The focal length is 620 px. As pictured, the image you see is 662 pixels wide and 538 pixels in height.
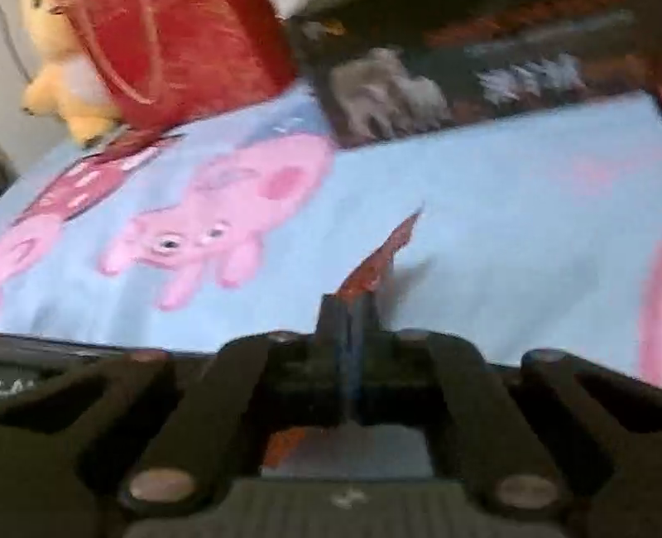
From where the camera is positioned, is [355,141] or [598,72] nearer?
[598,72]

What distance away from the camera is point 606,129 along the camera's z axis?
0.794 ft

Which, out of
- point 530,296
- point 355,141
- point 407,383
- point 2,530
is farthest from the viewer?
point 355,141

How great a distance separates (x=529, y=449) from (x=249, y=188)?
0.315 meters

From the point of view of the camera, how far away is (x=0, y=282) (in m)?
0.425

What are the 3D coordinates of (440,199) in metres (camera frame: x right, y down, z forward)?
(0.047, -0.030, 0.263)

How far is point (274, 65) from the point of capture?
19.84 inches

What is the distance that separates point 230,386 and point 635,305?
5.19 inches

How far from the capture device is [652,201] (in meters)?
0.194

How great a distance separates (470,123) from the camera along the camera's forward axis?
0.302 meters

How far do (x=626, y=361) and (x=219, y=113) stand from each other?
46.9 centimetres

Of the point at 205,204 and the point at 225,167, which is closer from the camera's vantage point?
the point at 205,204

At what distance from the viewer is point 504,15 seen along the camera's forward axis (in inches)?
10.07

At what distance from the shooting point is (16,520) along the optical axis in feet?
0.169

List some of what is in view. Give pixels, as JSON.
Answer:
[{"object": "packet", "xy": [382, 265]}]

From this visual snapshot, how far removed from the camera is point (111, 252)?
1.244 ft

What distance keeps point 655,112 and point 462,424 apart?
0.715 ft

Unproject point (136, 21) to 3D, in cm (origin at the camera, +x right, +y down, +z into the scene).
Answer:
(-17.8, -21.8, 50.6)
